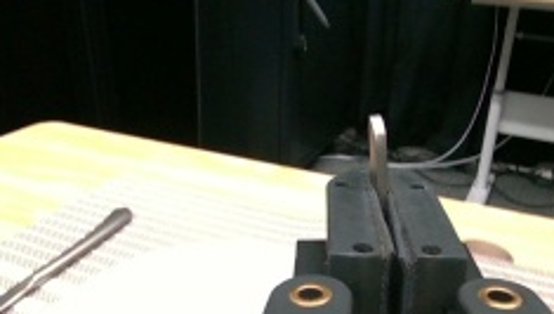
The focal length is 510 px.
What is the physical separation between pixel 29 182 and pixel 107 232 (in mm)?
142

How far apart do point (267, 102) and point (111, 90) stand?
45.8 centimetres

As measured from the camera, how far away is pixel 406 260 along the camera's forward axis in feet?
0.254

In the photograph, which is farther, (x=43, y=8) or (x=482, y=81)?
(x=482, y=81)

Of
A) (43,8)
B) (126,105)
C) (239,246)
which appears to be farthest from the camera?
(126,105)

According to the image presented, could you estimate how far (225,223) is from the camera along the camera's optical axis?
44.3cm

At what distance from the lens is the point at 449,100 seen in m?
1.959

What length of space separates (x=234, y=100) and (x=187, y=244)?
1285 millimetres

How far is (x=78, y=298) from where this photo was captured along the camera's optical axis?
1.096 feet

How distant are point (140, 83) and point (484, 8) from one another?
1200 mm

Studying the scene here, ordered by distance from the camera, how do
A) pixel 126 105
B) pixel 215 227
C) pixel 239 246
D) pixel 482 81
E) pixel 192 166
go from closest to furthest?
pixel 239 246 → pixel 215 227 → pixel 192 166 → pixel 126 105 → pixel 482 81

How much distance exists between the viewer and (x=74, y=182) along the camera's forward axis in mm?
519

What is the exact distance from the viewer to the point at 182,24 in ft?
4.817

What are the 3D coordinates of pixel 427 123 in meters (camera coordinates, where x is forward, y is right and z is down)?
(2.041, 0.615, -0.134)

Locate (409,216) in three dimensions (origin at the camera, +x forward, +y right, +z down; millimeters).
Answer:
(87, 23, 10)

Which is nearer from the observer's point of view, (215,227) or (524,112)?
(215,227)

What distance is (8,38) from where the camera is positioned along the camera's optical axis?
138.8cm

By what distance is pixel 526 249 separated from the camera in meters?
0.392

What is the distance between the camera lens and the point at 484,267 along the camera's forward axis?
37.0 cm

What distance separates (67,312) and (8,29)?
4.150 feet

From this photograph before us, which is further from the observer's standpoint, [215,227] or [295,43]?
[295,43]

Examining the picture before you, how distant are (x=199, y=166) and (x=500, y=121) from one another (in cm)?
139.2

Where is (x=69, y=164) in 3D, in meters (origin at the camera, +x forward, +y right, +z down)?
(0.562, -0.215, 0.008)
